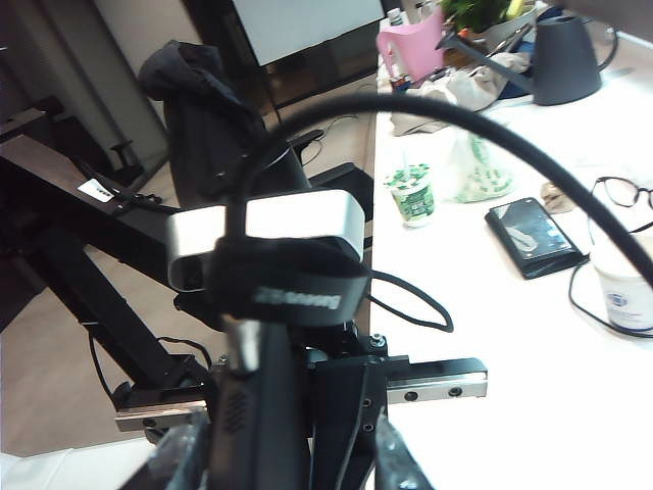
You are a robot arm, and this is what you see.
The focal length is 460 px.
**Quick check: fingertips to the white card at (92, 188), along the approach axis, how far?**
approx. 24.0 centimetres

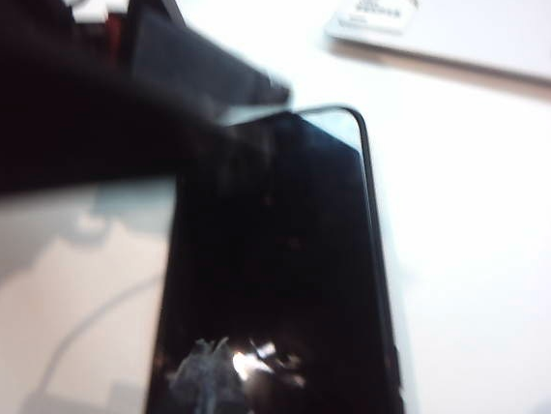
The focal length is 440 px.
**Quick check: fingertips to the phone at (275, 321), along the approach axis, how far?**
approx. 3.9 centimetres

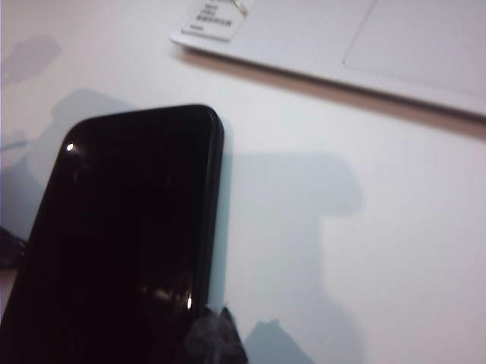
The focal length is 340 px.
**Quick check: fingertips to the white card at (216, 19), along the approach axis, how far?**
approx. 13.2 centimetres

